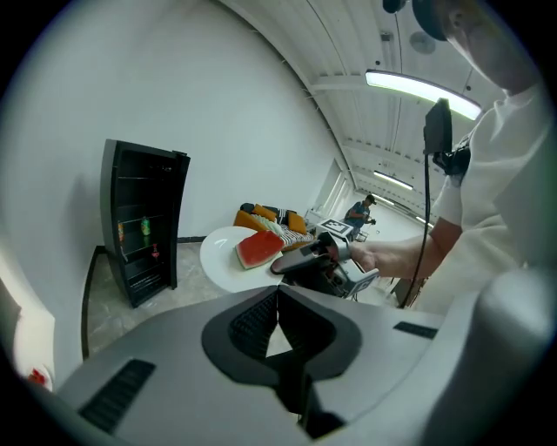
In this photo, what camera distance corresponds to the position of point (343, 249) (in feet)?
0.726

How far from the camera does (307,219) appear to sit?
3.500m

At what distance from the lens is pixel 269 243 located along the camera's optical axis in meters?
0.233

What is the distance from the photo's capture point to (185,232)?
1439mm

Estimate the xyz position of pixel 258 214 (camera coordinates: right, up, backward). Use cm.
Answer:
(-31.9, 11.8, -202.3)

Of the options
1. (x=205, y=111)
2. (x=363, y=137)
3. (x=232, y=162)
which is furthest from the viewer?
(x=363, y=137)

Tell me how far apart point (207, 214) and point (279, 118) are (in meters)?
1.704

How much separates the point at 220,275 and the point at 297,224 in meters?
2.562

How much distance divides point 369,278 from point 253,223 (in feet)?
5.317

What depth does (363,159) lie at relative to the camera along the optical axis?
343.0 centimetres

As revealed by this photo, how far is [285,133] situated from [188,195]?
1656 mm

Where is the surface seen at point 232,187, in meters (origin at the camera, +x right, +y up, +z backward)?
(-0.625, 0.464, -1.679)

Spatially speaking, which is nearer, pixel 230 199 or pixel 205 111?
pixel 205 111

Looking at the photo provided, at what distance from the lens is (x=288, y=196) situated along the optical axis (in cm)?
263.3

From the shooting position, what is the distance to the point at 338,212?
5.295 meters

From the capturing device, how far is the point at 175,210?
0.721 m

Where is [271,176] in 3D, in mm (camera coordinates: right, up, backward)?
(-123, 754, -2087)

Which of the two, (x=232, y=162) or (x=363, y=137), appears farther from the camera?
(x=363, y=137)

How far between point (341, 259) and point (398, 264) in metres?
0.136

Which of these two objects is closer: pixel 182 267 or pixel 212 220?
pixel 182 267

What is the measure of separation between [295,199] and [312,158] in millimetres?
946

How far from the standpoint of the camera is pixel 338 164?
11.839ft

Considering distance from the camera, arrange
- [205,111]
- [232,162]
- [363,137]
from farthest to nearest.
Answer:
[363,137] → [232,162] → [205,111]
